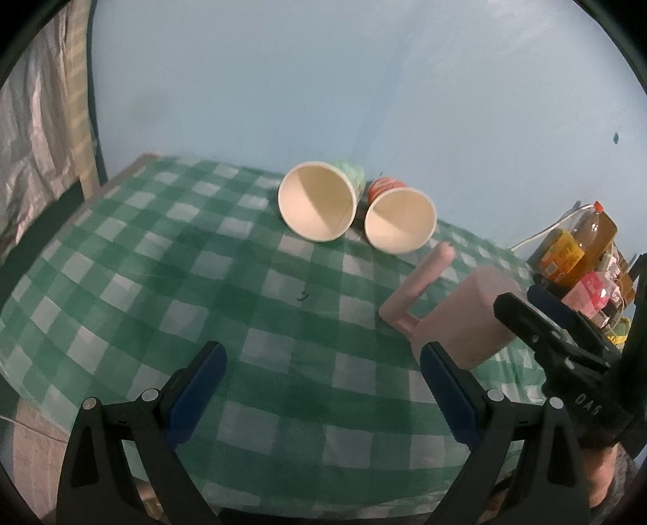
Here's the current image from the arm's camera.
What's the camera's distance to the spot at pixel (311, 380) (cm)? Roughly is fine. The spot at pixel (311, 380) lies at roughly 17cm from the camera.
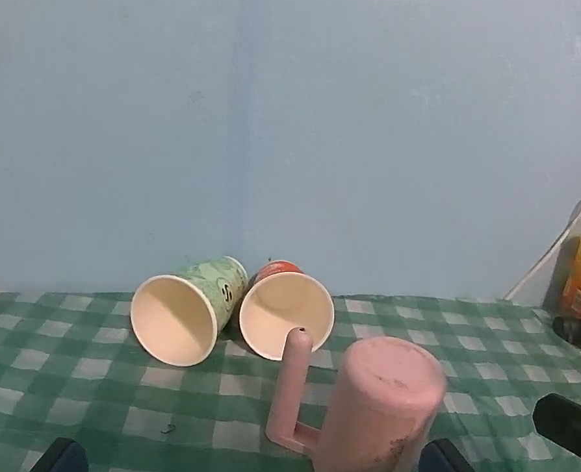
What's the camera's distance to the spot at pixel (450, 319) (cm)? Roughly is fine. The spot at pixel (450, 319) lies at roughly 50cm from the camera.
